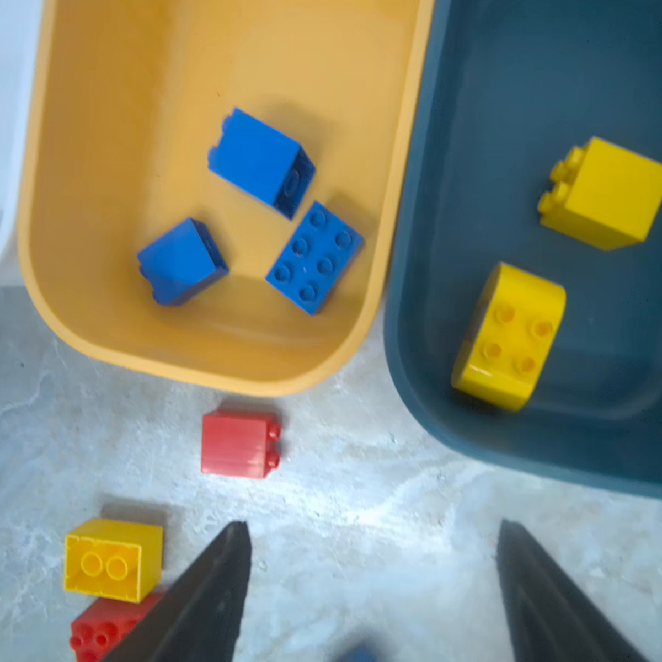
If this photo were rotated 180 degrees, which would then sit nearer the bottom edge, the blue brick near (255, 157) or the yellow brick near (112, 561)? the blue brick
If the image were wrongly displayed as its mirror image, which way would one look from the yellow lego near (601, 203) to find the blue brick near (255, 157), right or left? right
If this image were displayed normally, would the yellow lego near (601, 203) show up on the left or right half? right
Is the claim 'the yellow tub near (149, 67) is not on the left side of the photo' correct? no
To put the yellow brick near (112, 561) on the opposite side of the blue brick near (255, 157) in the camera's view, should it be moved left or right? right
